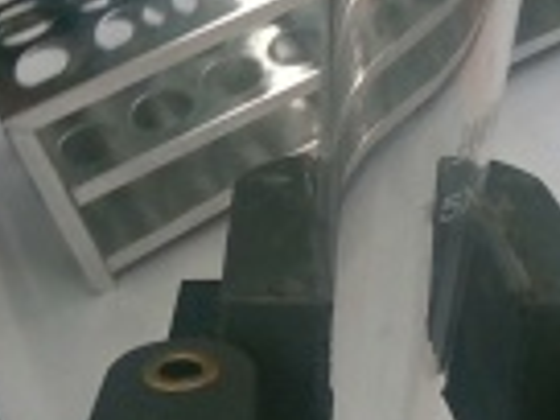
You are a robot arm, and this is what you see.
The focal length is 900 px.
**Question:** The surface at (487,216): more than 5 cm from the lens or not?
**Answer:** Yes.

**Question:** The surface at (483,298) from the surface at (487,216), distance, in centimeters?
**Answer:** Around 0.9 cm.

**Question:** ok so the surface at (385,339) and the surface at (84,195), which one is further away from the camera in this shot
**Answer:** The surface at (84,195).

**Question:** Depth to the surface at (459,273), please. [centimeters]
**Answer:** Around 8.8 cm.

